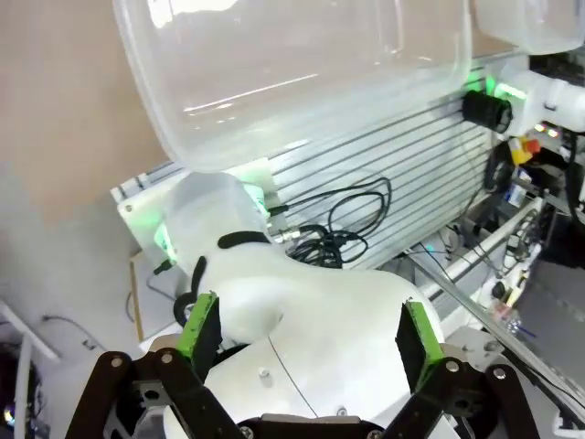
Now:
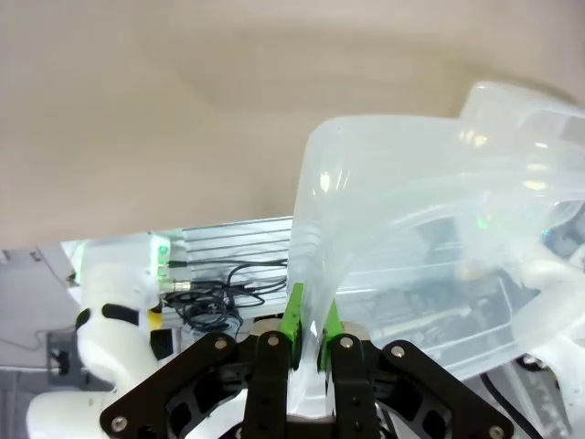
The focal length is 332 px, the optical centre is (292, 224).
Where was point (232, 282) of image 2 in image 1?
[332, 230]
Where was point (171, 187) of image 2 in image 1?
[282, 50]
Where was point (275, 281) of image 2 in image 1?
[368, 221]
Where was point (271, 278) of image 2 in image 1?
[365, 218]
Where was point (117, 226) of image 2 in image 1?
[228, 116]
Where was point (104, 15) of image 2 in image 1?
out of view
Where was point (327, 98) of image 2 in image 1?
out of view
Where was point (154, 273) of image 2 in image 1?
[261, 211]
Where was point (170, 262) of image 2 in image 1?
[269, 210]
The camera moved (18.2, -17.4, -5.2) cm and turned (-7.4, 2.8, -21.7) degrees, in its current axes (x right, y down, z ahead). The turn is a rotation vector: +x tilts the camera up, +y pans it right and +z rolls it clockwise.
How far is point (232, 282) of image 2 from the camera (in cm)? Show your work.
Same point in image 1: (332, 230)
Lens distortion: small
Without the rotation = (332, 230) rotated by (7.4, -2.8, 21.7) degrees = (319, 199)
Shift in x = 319 − 232 = 87 px
Pixels from centre = 319 − 292 = 27 px
Depth = (focal length × move right − pixels from centre × move ahead) / shift = (332 × 18.2 − 27 × (-5.2)) / 87 = (6042.4 − (-140.4)) / 87 = 6182.8 / 87 = 71.1 cm
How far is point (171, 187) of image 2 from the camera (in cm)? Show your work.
Same point in image 1: (282, 50)
Lens distortion: too large to triangulate
Depth by eye ≈ 34.2 cm
